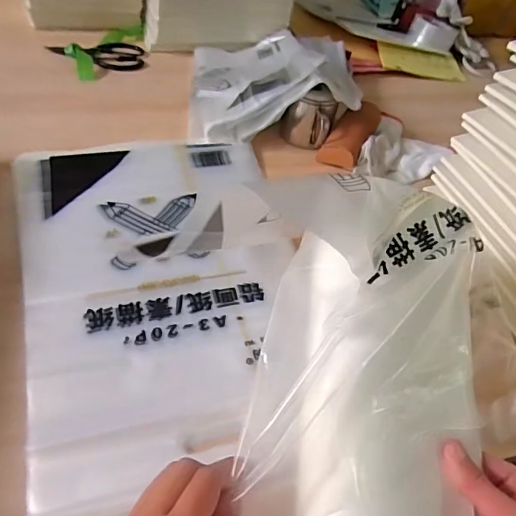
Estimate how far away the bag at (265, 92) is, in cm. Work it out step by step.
Endpoints: (188, 124), (359, 88)
True size ~ 30.6 cm
Size in the image = sqrt((359 - 188)**2 + (124 - 88)**2) = 175 px
Focal length ~ 470 px
Depth = focal length * true size / size in the image = 470 * 30.6 / 175 = 82.2 cm
